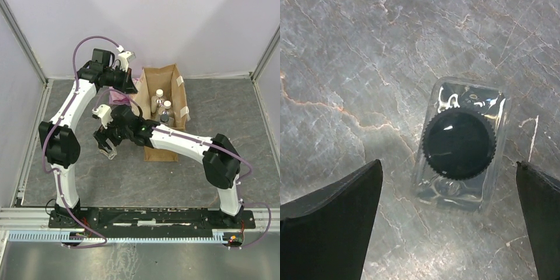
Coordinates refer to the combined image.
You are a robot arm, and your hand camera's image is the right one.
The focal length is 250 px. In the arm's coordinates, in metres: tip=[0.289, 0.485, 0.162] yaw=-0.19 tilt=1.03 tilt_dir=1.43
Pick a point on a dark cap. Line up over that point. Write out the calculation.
Dark cap: at (459, 143)
Spot straight below the gripper: (448, 168)
Error right in the picture ≈ 0.008 m
Error up in the picture ≈ 0.011 m
Picture right, in the arm's axes = (cos(yaw), sin(yaw)) = (cos(-0.19), sin(-0.19)) = (0.982, -0.189)
Picture up, in the arm's axes = (-sin(yaw), cos(yaw)) = (0.189, 0.982)
Move = error right × picture right + error up × picture up = 0.008 × (0.982, -0.189) + 0.011 × (0.189, 0.982) = (0.010, 0.009) m
Goal = tip + move = (0.289, 0.485) + (0.010, 0.009) = (0.299, 0.494) m
Length of the move = √(0.010² + 0.009²) = 0.013 m
Already lined up (within 0.02 m)? 0.013 < 0.02, so yes
